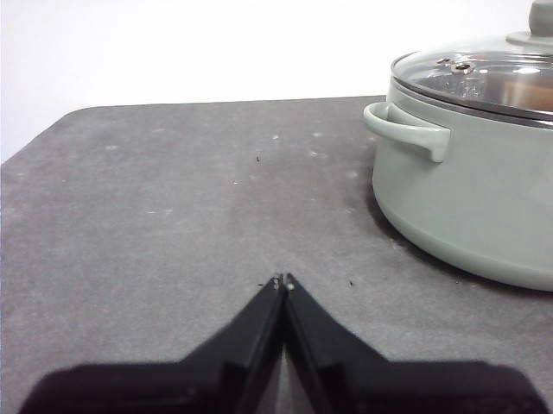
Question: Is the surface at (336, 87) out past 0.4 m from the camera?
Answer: yes

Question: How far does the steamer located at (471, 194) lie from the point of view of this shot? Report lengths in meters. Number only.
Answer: 0.266

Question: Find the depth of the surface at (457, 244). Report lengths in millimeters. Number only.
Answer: 287

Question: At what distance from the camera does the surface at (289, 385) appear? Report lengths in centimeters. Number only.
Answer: 23.3

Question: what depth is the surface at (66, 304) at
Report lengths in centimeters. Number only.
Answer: 29.3

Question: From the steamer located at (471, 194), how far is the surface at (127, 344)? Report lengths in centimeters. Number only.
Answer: 25.0

